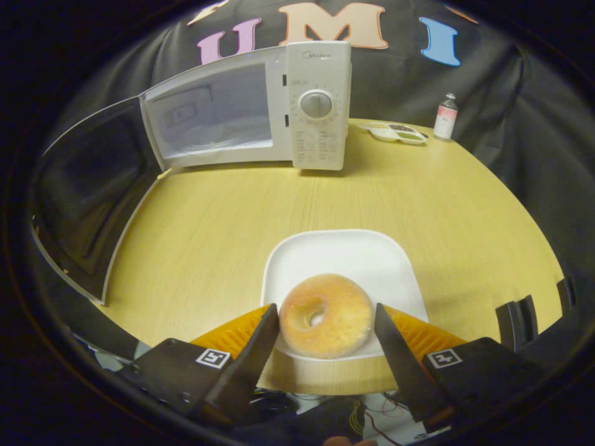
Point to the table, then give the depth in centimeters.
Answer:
(211, 228), 25.6 centimeters

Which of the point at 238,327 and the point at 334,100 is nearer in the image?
the point at 238,327

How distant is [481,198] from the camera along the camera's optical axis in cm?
24.5

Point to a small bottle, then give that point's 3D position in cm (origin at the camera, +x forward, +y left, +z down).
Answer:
[445, 116], at (37.8, -41.6, -36.8)

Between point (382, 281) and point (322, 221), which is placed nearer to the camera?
point (382, 281)

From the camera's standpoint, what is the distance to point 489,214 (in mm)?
216

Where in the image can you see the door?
(87, 198)

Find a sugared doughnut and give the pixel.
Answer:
(326, 315)

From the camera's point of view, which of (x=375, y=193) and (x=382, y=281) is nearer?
(x=382, y=281)

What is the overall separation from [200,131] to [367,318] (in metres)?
0.542

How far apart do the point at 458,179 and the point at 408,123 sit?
0.419 m

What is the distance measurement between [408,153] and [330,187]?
0.238 m

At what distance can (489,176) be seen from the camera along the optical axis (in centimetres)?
30.0

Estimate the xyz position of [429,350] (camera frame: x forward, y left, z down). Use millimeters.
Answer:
(64, -65, 76)

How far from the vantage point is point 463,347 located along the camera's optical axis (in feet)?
0.168

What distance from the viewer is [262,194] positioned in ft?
0.975

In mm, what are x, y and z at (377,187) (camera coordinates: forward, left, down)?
(285, -122, -64)

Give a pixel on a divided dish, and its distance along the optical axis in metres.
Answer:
[396, 132], 0.438 metres

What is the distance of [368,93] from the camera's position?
0.496m

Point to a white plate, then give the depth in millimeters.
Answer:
(334,254), 204 millimeters

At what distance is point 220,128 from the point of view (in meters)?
0.426

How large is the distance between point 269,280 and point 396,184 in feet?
0.830

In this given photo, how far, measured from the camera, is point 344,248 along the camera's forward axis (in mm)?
208
